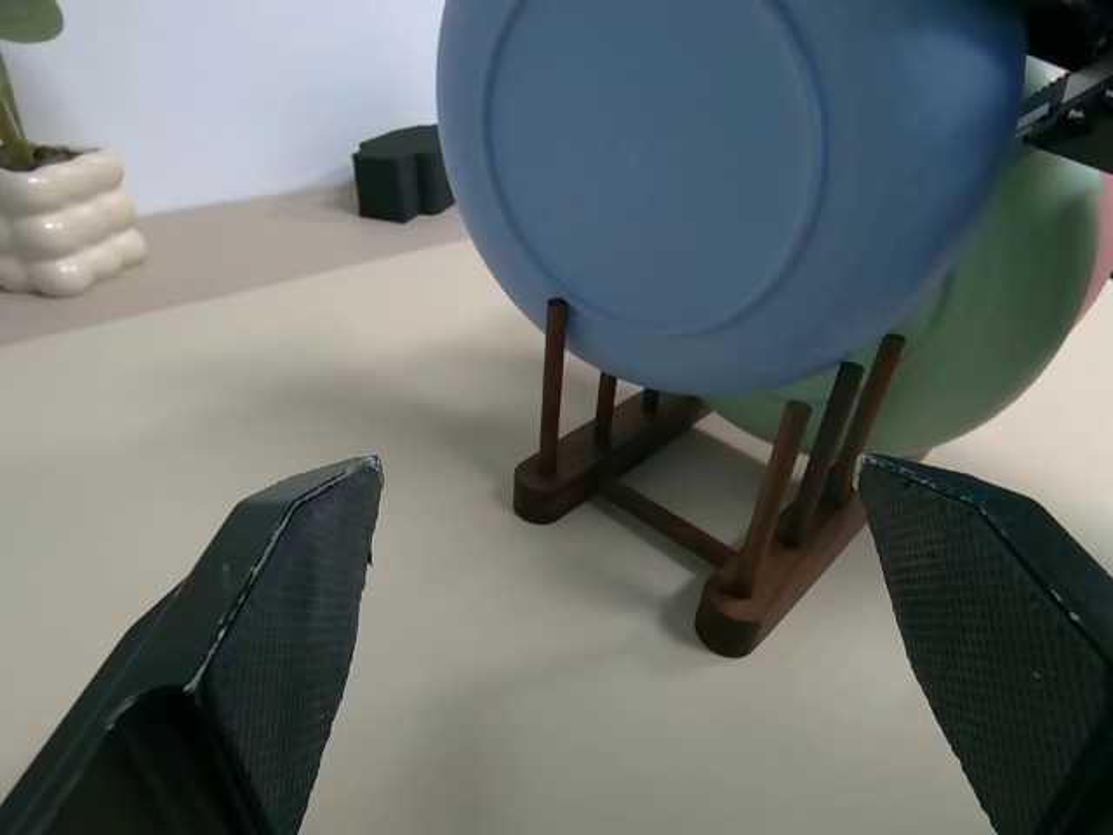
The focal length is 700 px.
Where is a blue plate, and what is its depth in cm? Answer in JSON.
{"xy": [743, 181], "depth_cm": 19.3}
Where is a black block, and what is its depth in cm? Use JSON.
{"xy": [400, 166], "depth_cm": 58.8}
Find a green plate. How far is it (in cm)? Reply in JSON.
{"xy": [999, 320], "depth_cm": 23.5}
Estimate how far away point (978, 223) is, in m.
0.185
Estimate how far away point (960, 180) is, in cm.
17.2
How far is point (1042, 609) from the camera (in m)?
0.064
